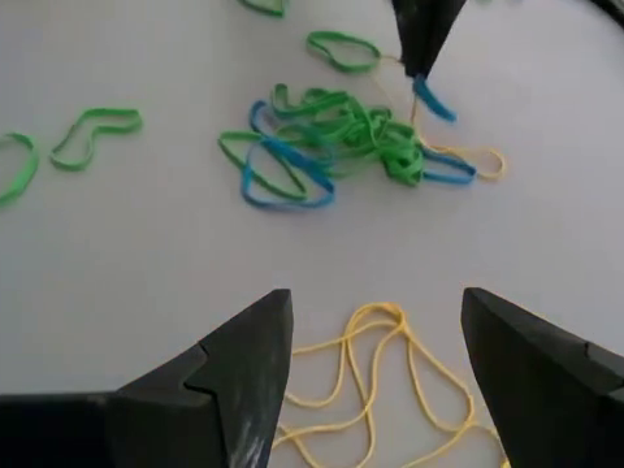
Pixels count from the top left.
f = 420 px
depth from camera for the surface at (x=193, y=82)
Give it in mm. Roughly 342 mm
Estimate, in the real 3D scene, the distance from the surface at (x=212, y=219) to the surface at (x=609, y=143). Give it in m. Roughly 0.350 m
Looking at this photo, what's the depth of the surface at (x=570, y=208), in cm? Roughly 31.6 cm
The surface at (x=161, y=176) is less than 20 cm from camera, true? No
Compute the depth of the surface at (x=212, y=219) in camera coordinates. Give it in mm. Roughly 278 mm
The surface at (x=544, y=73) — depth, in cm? Roughly 40.5 cm
